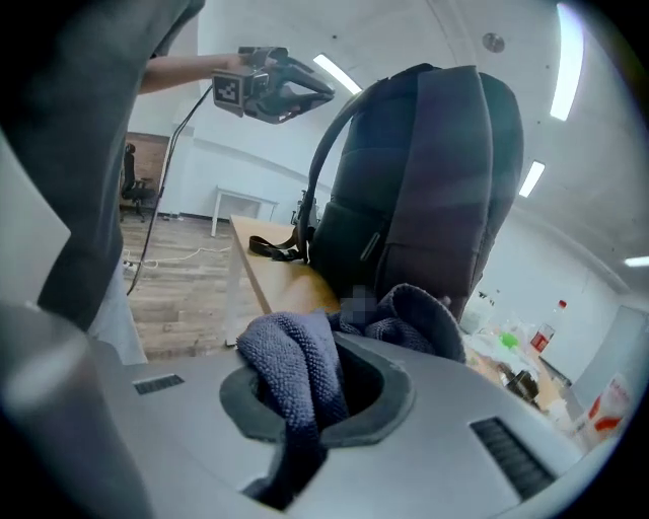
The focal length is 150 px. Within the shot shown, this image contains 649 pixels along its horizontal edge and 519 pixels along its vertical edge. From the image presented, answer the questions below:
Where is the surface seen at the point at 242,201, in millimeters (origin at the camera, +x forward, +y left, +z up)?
(3006, 1706, 1212)

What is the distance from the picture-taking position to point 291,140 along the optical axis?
2851 mm

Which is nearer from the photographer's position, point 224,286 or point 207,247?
point 224,286

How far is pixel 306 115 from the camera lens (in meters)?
2.676

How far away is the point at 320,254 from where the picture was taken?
1.012 ft

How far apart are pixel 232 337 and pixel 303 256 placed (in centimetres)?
78.8

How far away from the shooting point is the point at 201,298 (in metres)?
1.006

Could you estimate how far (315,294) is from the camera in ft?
0.810

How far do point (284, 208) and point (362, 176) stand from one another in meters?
3.719

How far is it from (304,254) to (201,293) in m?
1.220

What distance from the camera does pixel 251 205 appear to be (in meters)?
3.161

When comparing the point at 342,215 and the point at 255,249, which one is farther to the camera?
the point at 255,249

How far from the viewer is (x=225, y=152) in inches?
91.32

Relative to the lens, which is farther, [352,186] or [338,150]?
[338,150]

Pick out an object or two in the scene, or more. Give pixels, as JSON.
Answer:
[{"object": "blue-grey cloth", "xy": [299, 366]}]

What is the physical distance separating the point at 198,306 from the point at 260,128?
3.294m

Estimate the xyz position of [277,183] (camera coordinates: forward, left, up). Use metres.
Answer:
(3.227, 1.009, 1.665)

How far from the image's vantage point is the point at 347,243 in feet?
0.801
